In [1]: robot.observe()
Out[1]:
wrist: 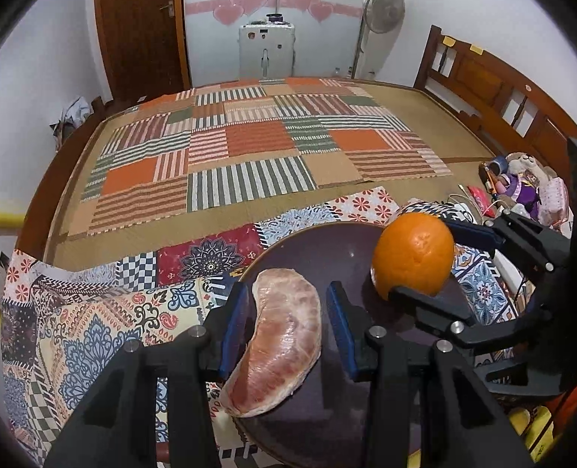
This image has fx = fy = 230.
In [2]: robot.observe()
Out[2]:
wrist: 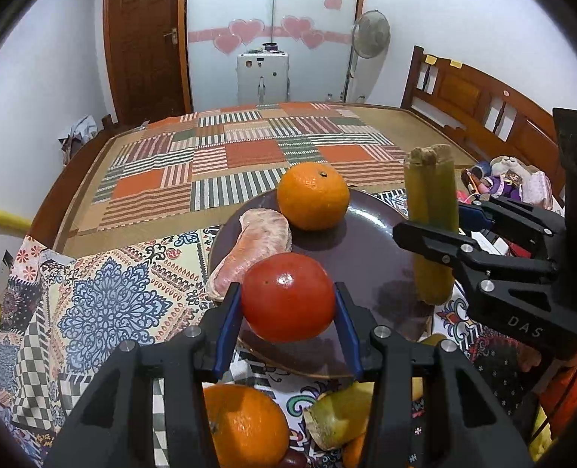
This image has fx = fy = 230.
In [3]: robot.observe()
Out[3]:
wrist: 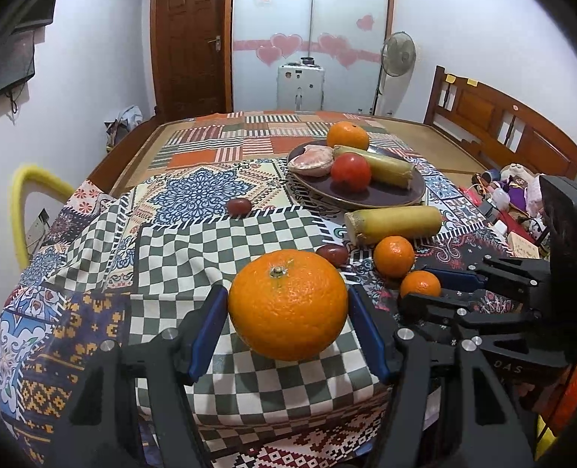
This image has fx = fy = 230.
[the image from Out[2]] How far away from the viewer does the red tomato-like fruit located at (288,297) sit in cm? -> 9.4 centimeters
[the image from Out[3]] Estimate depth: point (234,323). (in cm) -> 10.4 centimeters
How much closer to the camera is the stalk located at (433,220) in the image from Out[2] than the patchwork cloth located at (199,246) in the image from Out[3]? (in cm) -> 10.1 centimeters
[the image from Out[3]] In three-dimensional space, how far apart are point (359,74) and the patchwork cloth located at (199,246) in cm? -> 233.2 centimeters
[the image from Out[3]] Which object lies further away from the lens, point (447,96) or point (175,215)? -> Point (447,96)
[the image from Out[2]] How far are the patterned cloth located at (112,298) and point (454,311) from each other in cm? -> 33.1 centimeters
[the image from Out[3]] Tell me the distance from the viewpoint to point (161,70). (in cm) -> 179.6 centimeters
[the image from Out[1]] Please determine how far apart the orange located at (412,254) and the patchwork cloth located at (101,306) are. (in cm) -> 25.4 centimeters
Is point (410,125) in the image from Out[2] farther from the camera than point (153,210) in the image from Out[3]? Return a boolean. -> True
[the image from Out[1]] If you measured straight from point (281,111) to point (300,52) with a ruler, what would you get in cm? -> 129.4 centimeters
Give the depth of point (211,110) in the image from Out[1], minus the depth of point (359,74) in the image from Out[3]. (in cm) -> -105.5 centimeters
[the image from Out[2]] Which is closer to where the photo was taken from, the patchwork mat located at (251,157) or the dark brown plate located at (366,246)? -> The dark brown plate
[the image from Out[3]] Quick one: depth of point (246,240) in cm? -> 21.9 centimeters
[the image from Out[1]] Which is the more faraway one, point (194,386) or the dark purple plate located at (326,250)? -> The dark purple plate located at (326,250)
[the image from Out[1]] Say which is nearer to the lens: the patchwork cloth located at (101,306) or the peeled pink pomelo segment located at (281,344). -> The peeled pink pomelo segment
